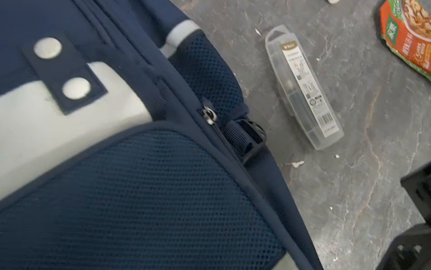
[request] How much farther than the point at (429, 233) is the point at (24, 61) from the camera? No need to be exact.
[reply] 73 millimeters
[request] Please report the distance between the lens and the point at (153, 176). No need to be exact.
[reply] 157 millimeters
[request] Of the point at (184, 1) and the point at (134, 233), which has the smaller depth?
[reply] the point at (134, 233)
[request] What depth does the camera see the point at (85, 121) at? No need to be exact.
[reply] 181 millimeters
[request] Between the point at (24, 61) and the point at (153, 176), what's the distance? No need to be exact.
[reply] 104 millimeters
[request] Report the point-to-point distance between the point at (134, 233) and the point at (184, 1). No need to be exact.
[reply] 260 millimeters
